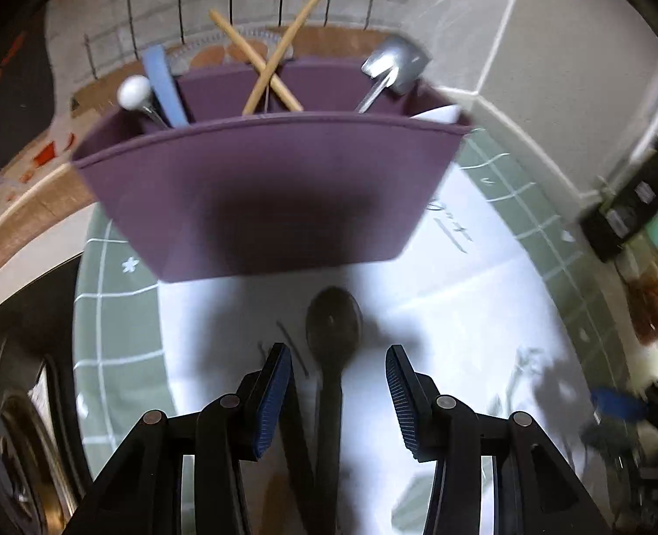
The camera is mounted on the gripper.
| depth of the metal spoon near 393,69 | 13.0 cm |
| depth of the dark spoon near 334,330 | 15.1 cm |
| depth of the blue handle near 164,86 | 9.9 cm |
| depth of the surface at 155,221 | 11.0 cm |
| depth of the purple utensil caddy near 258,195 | 11.2 cm |
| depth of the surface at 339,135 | 9.3 cm |
